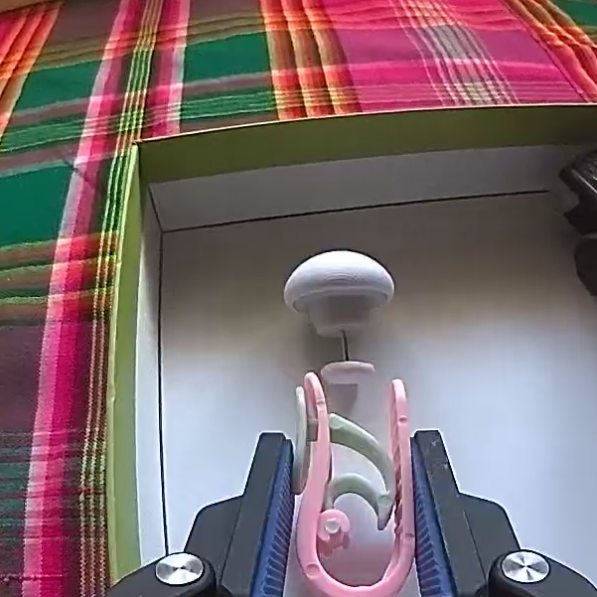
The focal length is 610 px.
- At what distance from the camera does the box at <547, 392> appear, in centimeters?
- Looks like 14.7 centimeters.
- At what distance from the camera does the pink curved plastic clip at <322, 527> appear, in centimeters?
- Looks like 10.8 centimeters.
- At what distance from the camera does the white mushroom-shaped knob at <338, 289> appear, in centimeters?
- Looks like 13.9 centimeters.
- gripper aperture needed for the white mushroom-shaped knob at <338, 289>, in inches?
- Roughly 0.8 inches.
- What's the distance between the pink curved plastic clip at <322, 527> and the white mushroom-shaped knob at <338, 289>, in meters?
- Best guess: 0.054 meters.
